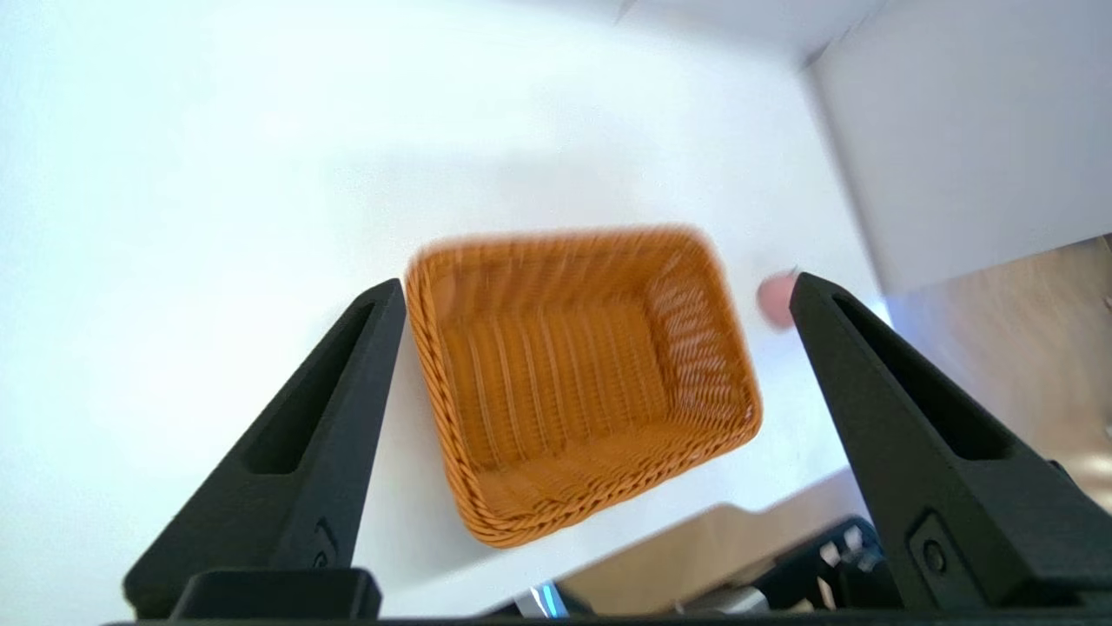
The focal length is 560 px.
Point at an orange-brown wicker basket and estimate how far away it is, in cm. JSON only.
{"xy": [573, 369], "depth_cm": 50.6}
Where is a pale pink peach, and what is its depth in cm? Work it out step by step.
Position in the image: (776, 298)
Opposite edges: (773, 327), (778, 273)
Span in pixels = √((778 − 773)² + (327 − 273)²) = 54 px
True span ≈ 7.0 cm
Depth = focal length × true span / span in pixels = 560 × 7.0 / 54 = 72.6 cm
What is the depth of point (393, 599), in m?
0.380
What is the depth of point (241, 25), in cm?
44.3
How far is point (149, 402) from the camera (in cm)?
34.0
